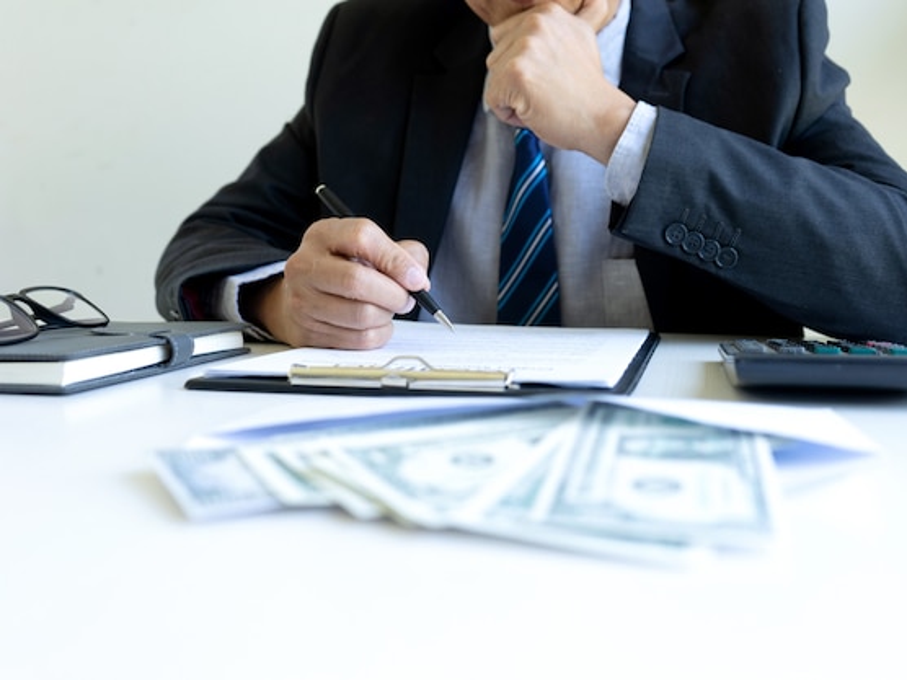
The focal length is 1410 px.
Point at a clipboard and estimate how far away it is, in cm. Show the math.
Position in the image: (413, 379)
Edge pixels: (185, 385), (645, 369)
Span in the image = √((645 − 185)² + (385 − 369)²) = 460 px
Real span ≈ 22.1 cm
Distance from the camera = focal length × real span / span in the image = 1410 × 22.1 / 460 = 67.7 cm
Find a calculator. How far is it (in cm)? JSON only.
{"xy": [840, 366], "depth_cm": 64.3}
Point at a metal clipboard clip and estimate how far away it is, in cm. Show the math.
Position in the image: (402, 377)
Edge pixels: (287, 374), (511, 380)
Span in the image = √((511 − 287)² + (380 − 374)²) = 224 px
Real span ≈ 10.7 cm
Distance from the camera = focal length × real span / span in the image = 1410 × 10.7 / 224 = 67.4 cm
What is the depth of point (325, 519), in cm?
50.2
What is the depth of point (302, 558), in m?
0.477
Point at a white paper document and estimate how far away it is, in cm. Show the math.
Position in the image: (480, 354)
Edge pixels: (206, 374), (640, 351)
Span in the image = √((640 − 206)² + (374 − 351)²) = 435 px
Real span ≈ 23.9 cm
Distance from the camera = focal length × real span / span in the image = 1410 × 23.9 / 435 = 77.5 cm
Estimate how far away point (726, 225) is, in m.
0.858
